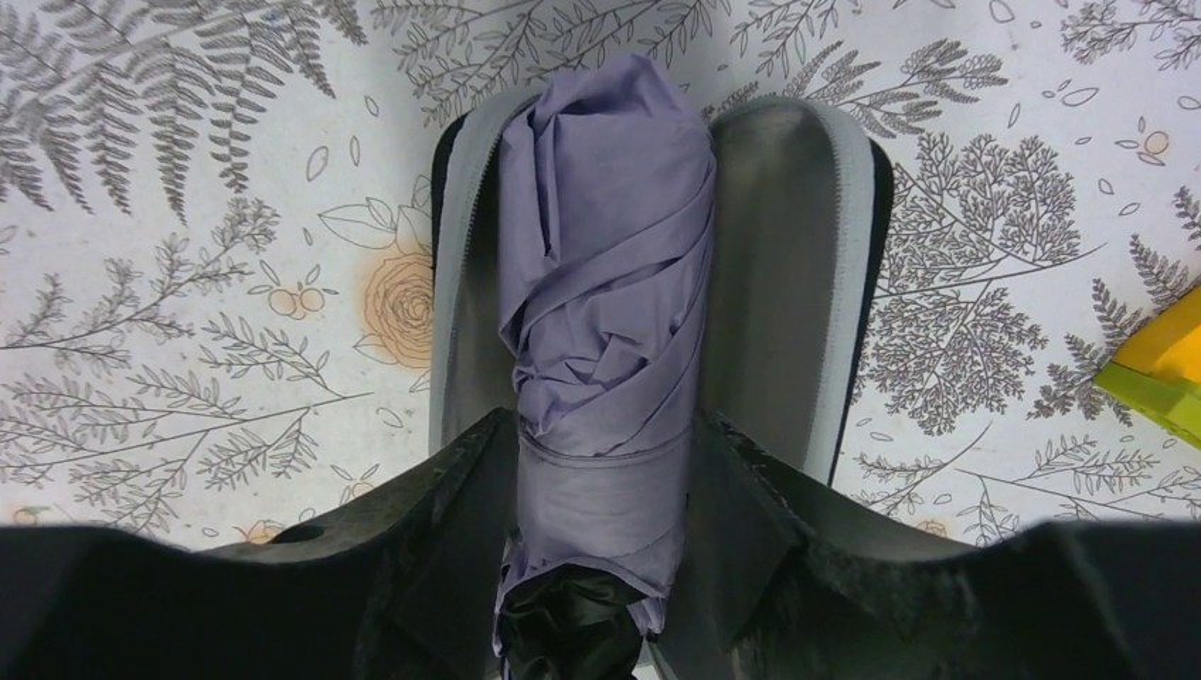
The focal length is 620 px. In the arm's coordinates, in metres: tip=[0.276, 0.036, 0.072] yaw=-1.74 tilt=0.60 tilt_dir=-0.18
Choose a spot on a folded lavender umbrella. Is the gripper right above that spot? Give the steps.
Folded lavender umbrella: at (609, 284)
Spot straight below the gripper: (603, 422)
Gap right in the picture ≈ 0.001 m
Gap up in the picture ≈ 0.034 m
Picture right, in the arm's axes = (cos(yaw), sin(yaw)) = (cos(-1.74), sin(-1.74)) = (-0.168, -0.986)
Picture up, in the arm's axes = (-sin(yaw), cos(yaw)) = (0.986, -0.168)
Move = gap right × picture right + gap up × picture up = 0.001 × (-0.168, -0.986) + 0.034 × (0.986, -0.168) = (0.033, -0.007) m
Target = tip + move = (0.276, 0.036) + (0.033, -0.007) = (0.309, 0.029) m
Length of the move = √(0.033² + (-0.007)²) = 0.034 m
Lined up (within 0.02 m)? 0.034 ≥ 0.02, so no
